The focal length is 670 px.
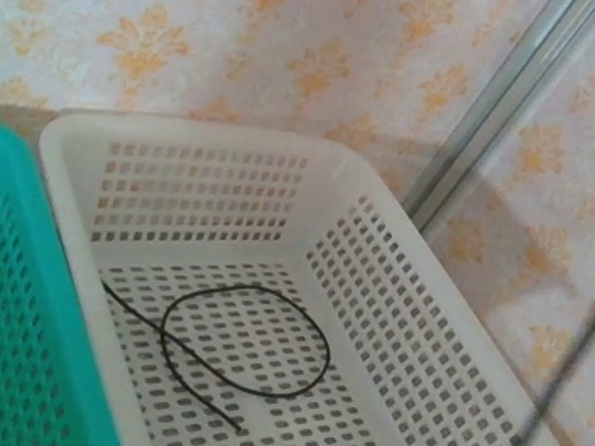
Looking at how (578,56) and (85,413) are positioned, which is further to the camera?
(578,56)

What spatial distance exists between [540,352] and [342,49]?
33.9 cm

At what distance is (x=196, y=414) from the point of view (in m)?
0.427

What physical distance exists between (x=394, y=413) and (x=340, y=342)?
0.237 ft

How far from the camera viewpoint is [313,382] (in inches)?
19.15

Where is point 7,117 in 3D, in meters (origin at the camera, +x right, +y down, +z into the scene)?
(-0.180, -0.065, 0.420)

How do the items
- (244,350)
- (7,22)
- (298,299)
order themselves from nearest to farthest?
(7,22) → (244,350) → (298,299)

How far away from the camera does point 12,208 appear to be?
36.9 centimetres

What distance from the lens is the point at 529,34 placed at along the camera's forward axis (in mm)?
586

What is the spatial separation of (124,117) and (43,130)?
0.059 meters

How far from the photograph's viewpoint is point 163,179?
48.5 centimetres

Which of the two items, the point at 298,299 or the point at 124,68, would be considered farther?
the point at 298,299

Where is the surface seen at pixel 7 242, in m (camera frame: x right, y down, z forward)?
(-0.158, 0.011, 0.366)

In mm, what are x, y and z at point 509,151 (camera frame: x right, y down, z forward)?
(206, -69, 640)

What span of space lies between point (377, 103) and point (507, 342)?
0.270m

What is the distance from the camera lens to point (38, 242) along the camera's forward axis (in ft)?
1.133

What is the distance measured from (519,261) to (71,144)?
1.388ft

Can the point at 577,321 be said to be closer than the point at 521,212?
Yes

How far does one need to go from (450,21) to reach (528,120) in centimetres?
14.2

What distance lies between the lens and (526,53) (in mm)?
593

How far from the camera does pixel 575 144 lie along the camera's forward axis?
0.585 meters

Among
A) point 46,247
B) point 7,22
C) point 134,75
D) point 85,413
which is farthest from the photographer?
point 134,75

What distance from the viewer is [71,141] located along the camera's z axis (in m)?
0.424
